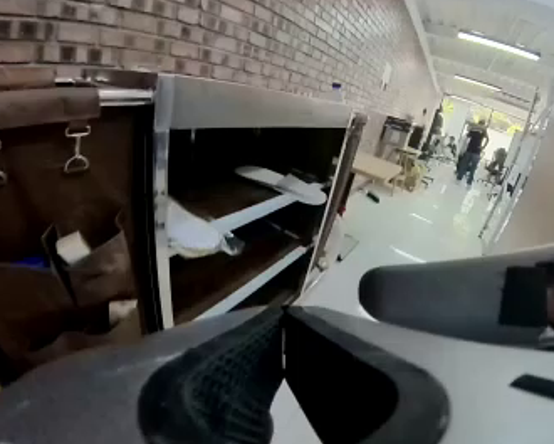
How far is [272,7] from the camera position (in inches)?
36.80

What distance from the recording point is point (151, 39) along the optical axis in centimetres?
64.9

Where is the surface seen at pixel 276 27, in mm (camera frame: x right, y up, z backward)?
(-7, 938, -1017)

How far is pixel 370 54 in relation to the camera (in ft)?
6.47

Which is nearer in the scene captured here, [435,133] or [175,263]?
[175,263]

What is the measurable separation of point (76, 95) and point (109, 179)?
0.13 meters

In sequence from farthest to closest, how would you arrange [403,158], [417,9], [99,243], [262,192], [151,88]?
[403,158], [417,9], [262,192], [99,243], [151,88]

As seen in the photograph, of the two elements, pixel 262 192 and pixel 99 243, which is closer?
pixel 99 243

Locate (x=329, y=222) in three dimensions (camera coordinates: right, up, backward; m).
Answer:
(0.262, -0.007, -1.243)

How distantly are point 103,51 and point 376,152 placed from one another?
3.56 meters

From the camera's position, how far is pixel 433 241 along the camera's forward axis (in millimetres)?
2692

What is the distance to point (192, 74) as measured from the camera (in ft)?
2.73

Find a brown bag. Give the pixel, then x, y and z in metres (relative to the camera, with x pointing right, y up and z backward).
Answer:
(52, 219), at (-0.309, -0.005, -0.285)

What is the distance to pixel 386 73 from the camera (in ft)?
8.29

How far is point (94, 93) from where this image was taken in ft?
0.81

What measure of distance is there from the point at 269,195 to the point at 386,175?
114.0 cm

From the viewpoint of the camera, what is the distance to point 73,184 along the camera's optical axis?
0.29 m

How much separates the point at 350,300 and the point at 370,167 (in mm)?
912
